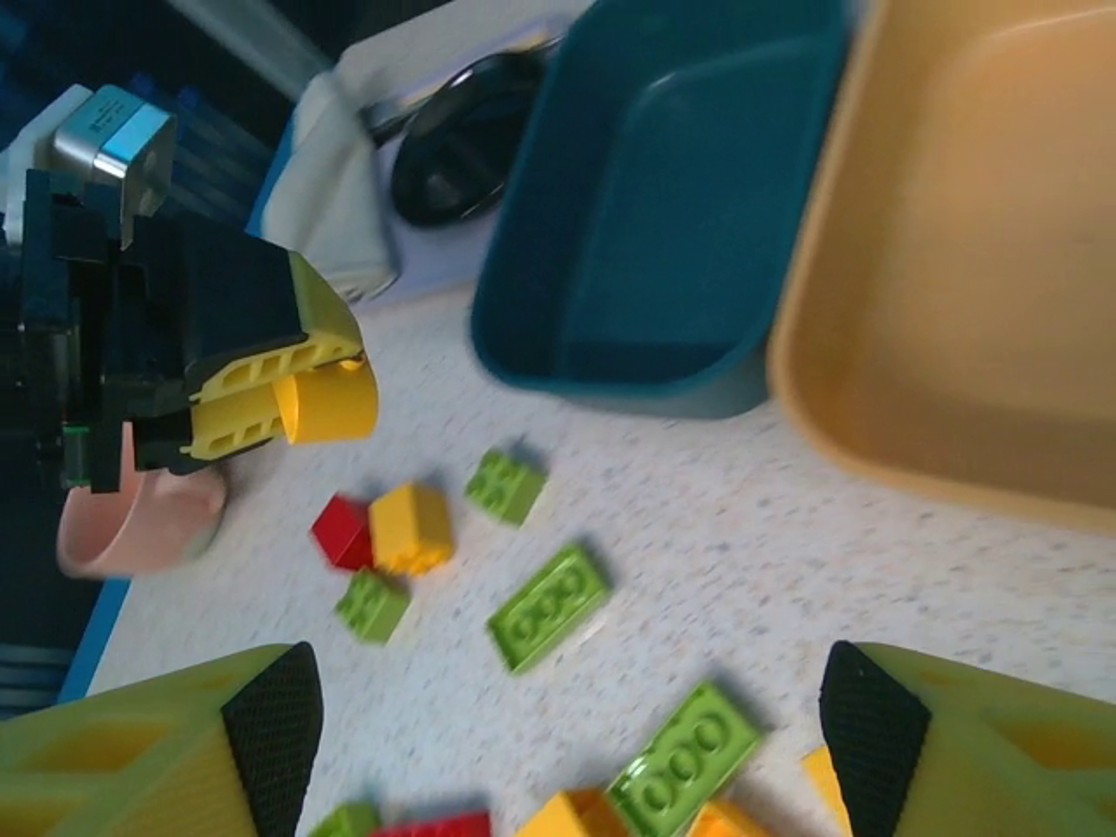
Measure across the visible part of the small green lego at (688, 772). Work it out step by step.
Physical size ≈ 3.0 cm
Edges: (653, 741), (712, 793)
Size in the image = sqrt((712 - 653)^2 + (793 - 741)^2) = 79 px
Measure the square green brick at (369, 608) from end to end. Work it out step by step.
Physical size ≈ 3.3 cm
Edges: (356, 633), (386, 580)
Size in the image = sqrt((386 - 356)^2 + (633 - 580)^2) = 61 px
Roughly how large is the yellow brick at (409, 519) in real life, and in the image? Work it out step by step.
Physical size ≈ 5.1 cm
Edges: (405, 485), (417, 573)
Size in the image = sqrt((417 - 405)^2 + (573 - 485)^2) = 89 px
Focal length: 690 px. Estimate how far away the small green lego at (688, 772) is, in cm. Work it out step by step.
Distance from the camera = focal length * physical size / size in the image = 690 * 3.0 / 79 = 26.2 cm
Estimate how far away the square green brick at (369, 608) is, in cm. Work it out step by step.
Distance from the camera = focal length * physical size / size in the image = 690 * 3.3 / 61 = 37.3 cm
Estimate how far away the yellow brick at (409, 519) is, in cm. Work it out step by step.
Distance from the camera = focal length * physical size / size in the image = 690 * 5.1 / 89 = 39.5 cm
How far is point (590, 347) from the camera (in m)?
0.380
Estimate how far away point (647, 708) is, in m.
0.296
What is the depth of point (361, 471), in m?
0.461
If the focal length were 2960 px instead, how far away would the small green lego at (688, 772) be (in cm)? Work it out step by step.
Distance from the camera = focal length * physical size / size in the image = 2960 * 3.0 / 79 = 112.4 cm
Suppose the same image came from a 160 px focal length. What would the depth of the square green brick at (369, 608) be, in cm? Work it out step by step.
Distance from the camera = focal length * physical size / size in the image = 160 * 3.3 / 61 = 8.7 cm
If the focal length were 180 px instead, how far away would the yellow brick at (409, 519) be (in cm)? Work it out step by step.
Distance from the camera = focal length * physical size / size in the image = 180 * 5.1 / 89 = 10.3 cm
